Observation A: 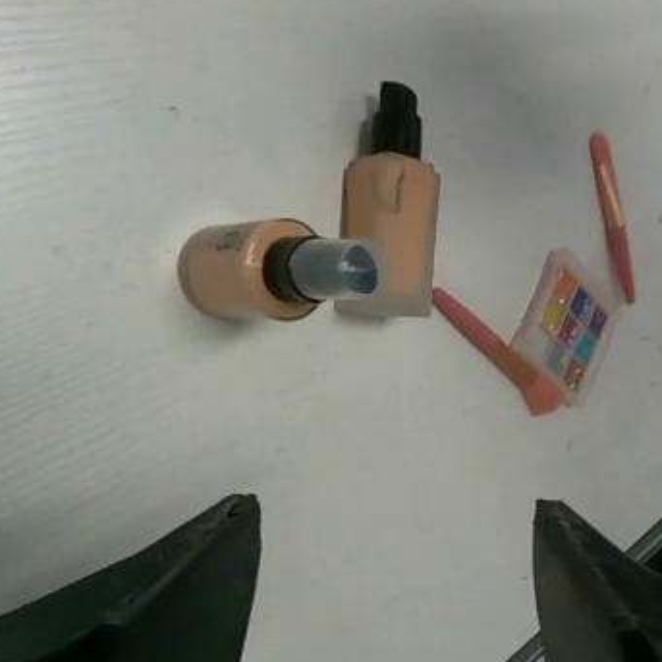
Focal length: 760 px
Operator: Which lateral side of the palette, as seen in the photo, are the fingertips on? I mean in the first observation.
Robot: left
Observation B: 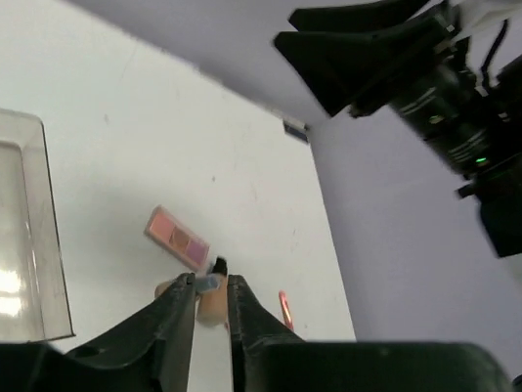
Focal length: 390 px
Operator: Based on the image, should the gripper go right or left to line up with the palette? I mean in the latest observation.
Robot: left
